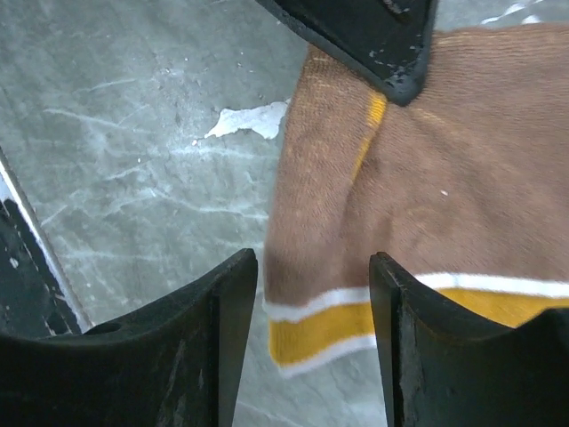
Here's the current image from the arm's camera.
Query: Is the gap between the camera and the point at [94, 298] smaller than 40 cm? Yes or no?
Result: yes
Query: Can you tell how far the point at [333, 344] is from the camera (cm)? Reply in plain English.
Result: The camera is 17.4 cm from the point at [333, 344].
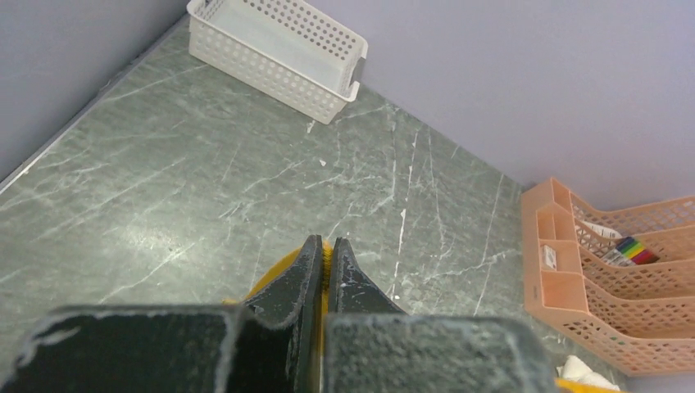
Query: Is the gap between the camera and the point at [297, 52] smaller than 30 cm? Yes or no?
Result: no
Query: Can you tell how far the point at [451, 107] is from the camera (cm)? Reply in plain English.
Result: The camera is 79.6 cm from the point at [451, 107].
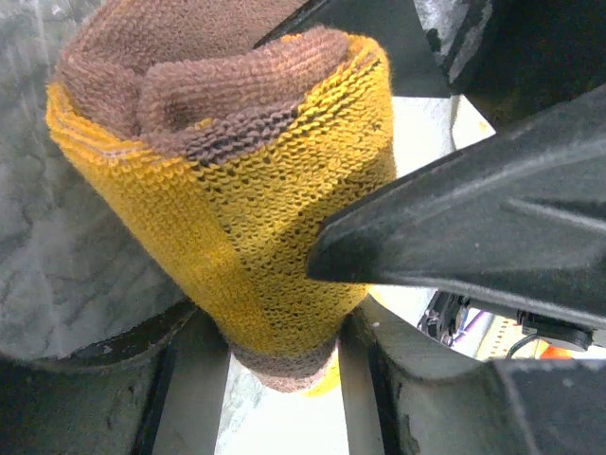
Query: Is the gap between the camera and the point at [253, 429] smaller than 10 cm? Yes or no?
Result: no
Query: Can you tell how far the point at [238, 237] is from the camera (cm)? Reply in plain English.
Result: The camera is 7.8 cm from the point at [238, 237].
